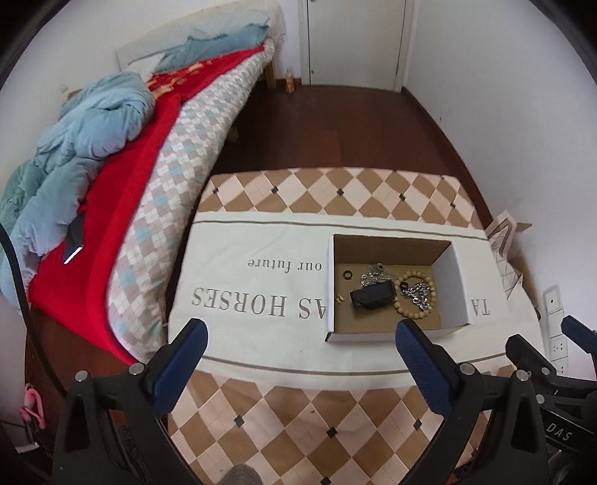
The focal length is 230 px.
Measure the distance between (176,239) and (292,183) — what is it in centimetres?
25.9

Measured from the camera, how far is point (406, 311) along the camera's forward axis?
11.37 inches

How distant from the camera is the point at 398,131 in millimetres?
1265

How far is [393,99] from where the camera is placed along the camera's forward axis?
1.539 metres

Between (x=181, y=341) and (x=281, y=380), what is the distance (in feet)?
0.700

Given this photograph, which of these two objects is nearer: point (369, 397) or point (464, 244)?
point (369, 397)

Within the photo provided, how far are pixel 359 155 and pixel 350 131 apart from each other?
0.252 metres

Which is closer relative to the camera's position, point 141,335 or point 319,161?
point 141,335

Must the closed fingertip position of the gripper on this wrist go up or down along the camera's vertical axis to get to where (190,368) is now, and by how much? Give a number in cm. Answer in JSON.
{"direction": "down", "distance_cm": 1.8}

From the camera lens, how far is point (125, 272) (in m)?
0.315

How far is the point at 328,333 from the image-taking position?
231 mm

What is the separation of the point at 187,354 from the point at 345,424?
24.6 centimetres

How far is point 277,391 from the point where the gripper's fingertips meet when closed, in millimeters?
188

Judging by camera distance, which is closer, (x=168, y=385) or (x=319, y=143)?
(x=168, y=385)

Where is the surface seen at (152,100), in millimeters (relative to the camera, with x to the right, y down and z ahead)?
(-538, -558, 562)

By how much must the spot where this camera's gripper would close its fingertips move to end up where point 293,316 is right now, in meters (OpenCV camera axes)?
(-0.009, 0.050, 0.170)

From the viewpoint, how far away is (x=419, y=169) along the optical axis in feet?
3.557

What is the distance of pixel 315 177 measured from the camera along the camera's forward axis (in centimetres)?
42.4

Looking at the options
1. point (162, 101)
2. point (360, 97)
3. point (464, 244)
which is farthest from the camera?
point (360, 97)

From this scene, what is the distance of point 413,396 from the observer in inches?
9.29

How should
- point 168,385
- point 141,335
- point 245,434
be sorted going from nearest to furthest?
point 168,385, point 245,434, point 141,335

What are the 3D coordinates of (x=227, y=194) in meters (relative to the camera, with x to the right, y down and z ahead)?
(-0.139, -0.112, 0.413)

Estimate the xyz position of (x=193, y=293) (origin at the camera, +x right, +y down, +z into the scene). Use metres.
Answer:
(-0.163, 0.061, 0.319)

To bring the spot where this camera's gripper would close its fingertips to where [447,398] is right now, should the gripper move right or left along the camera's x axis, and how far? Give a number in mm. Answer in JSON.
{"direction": "right", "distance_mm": 52}

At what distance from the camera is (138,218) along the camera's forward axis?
1.205 feet

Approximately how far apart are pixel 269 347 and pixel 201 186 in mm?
409

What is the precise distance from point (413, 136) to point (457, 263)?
138.3 cm
